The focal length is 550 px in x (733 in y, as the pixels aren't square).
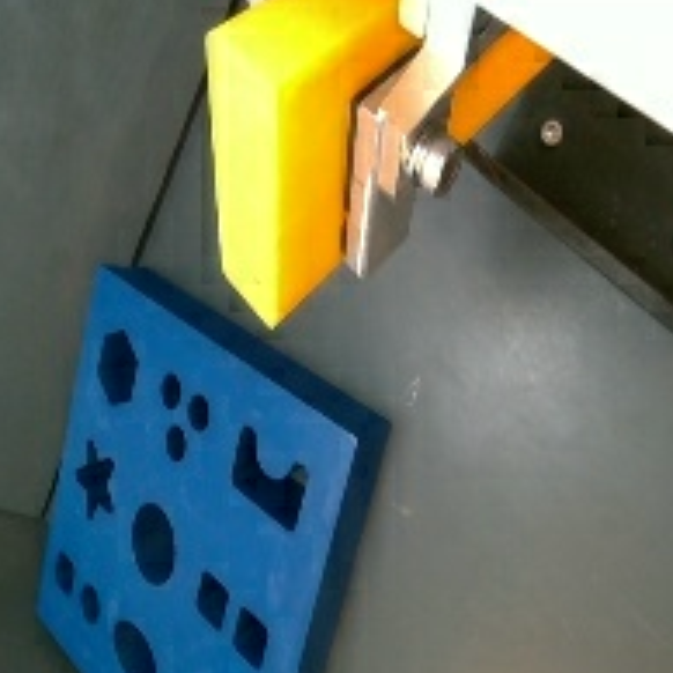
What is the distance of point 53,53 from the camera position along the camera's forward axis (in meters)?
0.37

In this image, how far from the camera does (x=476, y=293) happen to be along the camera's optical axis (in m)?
0.32

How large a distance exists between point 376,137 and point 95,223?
36.7 centimetres

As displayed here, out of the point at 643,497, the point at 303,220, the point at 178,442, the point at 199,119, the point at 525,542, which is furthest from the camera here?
the point at 199,119

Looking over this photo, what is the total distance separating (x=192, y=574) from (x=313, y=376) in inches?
4.99

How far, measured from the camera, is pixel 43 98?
37.5cm

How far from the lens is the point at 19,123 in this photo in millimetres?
377

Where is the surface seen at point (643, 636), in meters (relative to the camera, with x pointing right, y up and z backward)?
(0.153, -0.113, -0.284)

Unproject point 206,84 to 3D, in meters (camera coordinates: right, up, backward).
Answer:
(-0.099, 0.144, -0.404)

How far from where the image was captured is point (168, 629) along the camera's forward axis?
0.37 m

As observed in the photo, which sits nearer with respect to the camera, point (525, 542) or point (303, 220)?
point (303, 220)

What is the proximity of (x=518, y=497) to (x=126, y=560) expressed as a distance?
269 millimetres

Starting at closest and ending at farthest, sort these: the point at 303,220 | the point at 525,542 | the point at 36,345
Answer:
the point at 303,220, the point at 525,542, the point at 36,345

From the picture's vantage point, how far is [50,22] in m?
0.36

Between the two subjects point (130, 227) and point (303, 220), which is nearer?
point (303, 220)

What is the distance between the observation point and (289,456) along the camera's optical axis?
31.9 cm

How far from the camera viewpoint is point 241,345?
35.9 centimetres

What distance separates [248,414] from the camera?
33.2 centimetres

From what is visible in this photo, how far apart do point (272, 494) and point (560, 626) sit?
17.3cm

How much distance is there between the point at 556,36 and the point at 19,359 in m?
0.48

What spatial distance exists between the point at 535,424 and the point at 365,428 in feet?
0.30

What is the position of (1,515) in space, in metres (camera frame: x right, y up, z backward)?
(-0.315, -0.126, -0.491)

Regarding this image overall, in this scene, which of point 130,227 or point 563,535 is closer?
point 563,535
